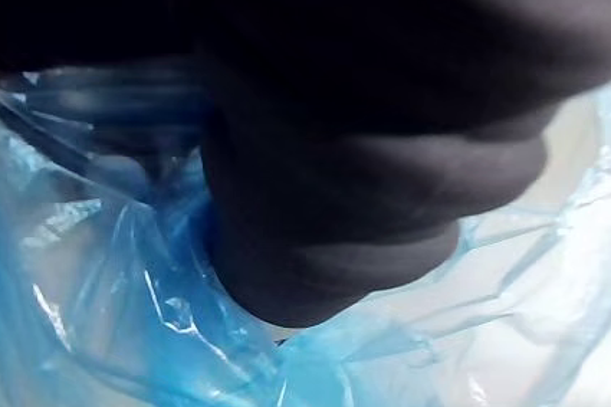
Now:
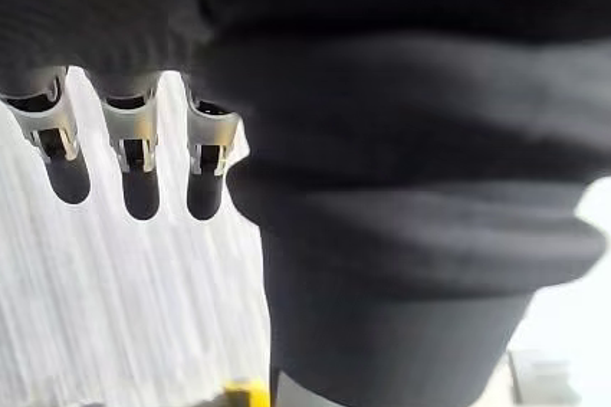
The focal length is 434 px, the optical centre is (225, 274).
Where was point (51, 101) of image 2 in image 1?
on the gripper
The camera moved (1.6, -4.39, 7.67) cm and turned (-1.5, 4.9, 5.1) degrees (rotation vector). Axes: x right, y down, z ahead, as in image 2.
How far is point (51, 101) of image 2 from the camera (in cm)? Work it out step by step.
Match in image 1: it moves with the camera, so can't triangulate
Estimated depth: about 11.0 cm
